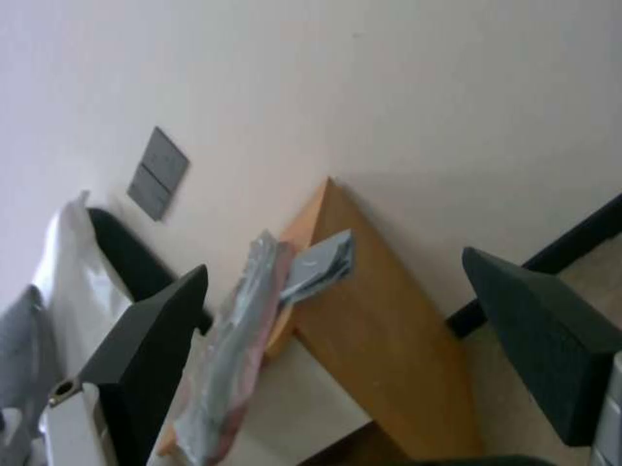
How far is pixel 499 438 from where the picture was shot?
0.563 meters

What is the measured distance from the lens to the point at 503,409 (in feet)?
1.916

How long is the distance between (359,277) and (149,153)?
52.8cm

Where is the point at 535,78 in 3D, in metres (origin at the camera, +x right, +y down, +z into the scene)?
(0.373, -0.196, 0.522)

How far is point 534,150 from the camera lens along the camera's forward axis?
1.861 ft

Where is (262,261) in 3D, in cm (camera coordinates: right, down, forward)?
(-7.3, 2.9, 46.2)

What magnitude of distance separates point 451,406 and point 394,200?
31.0cm

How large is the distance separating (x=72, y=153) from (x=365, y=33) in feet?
2.356

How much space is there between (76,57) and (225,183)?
366 millimetres

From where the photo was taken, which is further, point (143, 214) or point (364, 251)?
point (143, 214)

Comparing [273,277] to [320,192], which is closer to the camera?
[273,277]

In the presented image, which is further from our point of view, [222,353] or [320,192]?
[320,192]

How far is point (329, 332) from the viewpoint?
42.0cm

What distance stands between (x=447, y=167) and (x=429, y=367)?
0.286m

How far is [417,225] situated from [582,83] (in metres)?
0.320

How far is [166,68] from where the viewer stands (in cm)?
63.7

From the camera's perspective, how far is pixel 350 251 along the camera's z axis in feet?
1.272

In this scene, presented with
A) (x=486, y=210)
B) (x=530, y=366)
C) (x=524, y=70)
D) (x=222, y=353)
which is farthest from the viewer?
(x=486, y=210)

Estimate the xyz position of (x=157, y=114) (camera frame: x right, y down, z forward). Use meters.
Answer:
(-0.335, -0.197, 0.681)

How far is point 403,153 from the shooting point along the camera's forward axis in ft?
2.015

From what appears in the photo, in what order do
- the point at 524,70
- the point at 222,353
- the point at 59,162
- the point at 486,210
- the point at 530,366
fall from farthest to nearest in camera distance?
the point at 59,162
the point at 486,210
the point at 524,70
the point at 222,353
the point at 530,366

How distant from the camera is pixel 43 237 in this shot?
35.43 inches

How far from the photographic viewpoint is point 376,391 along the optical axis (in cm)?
43.6
